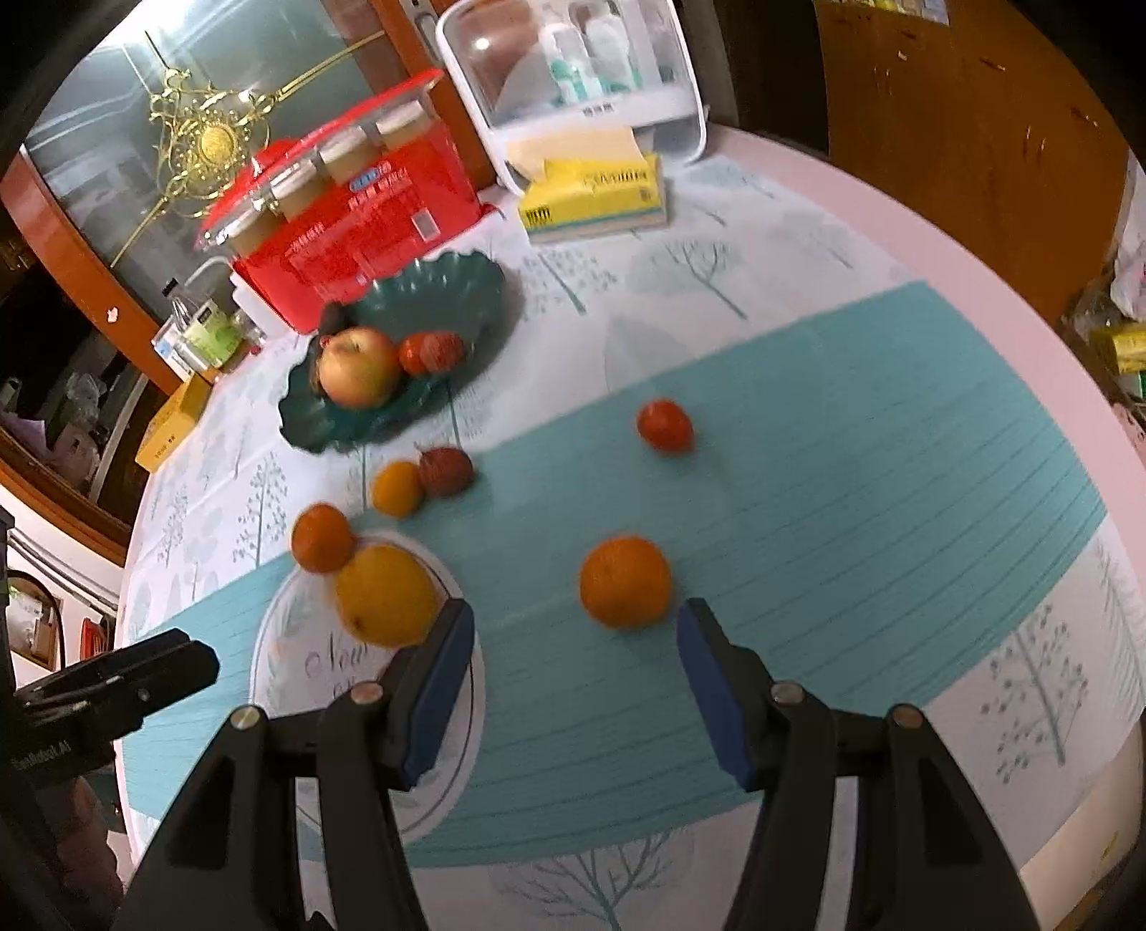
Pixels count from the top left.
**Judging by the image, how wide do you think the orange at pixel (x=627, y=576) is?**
1.5 inches.

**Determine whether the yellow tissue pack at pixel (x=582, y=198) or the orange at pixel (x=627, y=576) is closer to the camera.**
The orange.

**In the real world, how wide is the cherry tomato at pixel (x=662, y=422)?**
1.1 inches.

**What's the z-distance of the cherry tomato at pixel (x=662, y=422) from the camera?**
8.4 inches.

